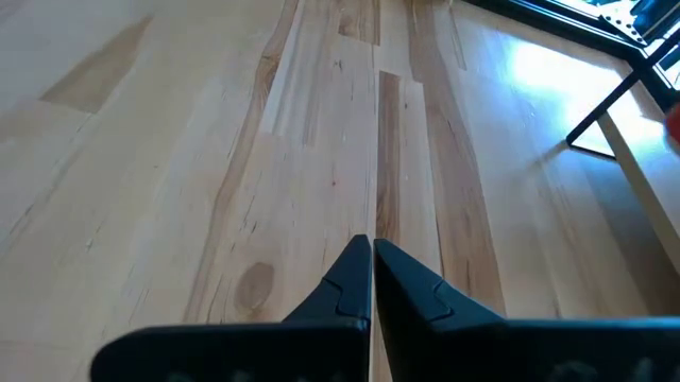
From the lens, point (211,270) is about 17.7 centimeters away.
Along the camera's viewing axis, point (590,29) is 51.1 centimeters out.
Going straight from point (590,29) to point (248,322) covers 62.1 centimeters.
